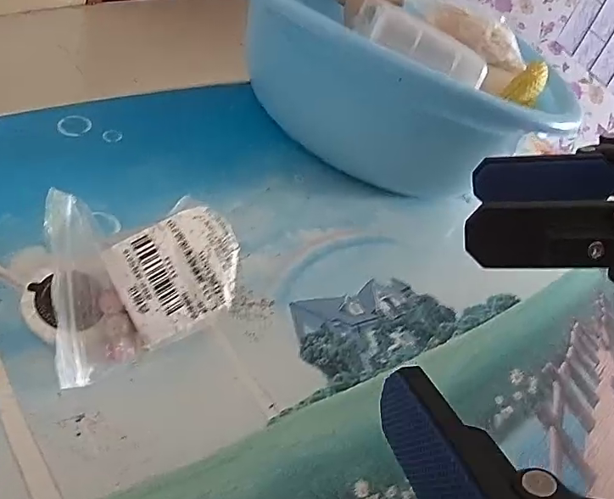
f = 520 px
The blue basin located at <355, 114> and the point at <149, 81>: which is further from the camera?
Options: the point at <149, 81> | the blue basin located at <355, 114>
the point at <149, 81>
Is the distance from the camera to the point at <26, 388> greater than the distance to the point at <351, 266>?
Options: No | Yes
No
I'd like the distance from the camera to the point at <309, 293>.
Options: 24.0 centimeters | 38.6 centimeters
24.0 centimeters
